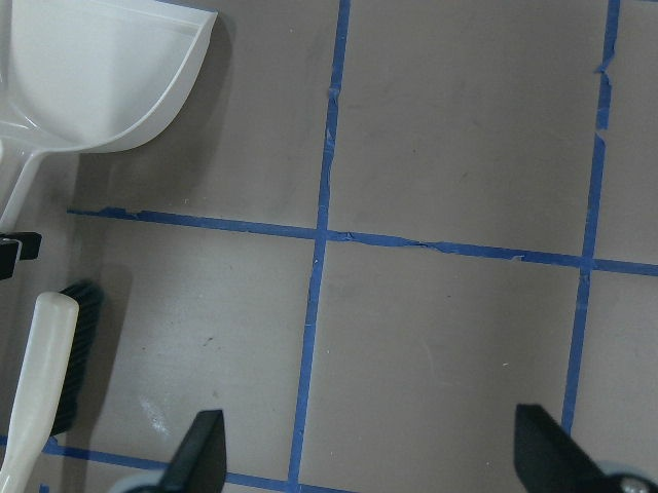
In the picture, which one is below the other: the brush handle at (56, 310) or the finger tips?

the finger tips

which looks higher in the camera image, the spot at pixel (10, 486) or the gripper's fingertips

the gripper's fingertips

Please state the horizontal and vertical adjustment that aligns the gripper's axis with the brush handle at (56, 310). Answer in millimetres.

250 millimetres left, 25 millimetres down

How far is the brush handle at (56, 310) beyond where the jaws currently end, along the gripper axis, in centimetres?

~24.9 centimetres

